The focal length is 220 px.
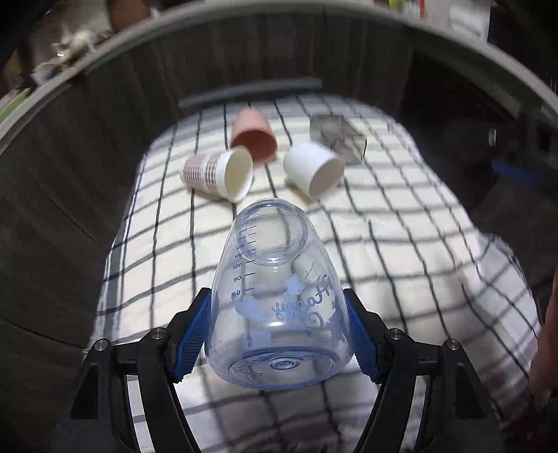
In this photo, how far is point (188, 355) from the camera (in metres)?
0.07

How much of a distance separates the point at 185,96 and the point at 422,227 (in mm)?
874

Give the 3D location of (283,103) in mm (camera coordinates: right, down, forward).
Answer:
(17, -329, 456)

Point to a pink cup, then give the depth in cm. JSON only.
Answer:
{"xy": [252, 138], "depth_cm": 29.4}

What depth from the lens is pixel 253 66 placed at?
60.3 cm

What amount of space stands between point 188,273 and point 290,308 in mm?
197

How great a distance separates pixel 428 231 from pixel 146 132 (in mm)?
1028

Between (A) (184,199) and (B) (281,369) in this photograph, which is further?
(A) (184,199)

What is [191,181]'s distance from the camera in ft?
0.92

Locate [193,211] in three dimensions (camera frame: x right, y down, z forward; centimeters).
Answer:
(-11.9, -3.6, 29.1)

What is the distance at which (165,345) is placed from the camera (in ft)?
0.22

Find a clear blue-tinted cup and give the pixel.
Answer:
[275, 299]

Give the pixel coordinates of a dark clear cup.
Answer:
(336,139)

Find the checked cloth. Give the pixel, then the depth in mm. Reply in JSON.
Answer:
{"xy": [400, 251], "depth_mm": 242}

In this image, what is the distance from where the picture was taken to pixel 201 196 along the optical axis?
12.03 inches

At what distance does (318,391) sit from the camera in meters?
0.17

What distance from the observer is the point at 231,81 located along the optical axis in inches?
25.32

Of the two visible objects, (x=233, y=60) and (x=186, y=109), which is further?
(x=186, y=109)

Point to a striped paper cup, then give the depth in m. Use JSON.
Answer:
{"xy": [219, 176], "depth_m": 0.248}

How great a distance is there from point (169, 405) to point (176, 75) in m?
0.90

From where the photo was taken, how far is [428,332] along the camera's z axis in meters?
0.18

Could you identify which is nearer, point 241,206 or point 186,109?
point 241,206

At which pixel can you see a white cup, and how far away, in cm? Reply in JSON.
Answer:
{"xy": [314, 167], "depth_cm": 24.3}
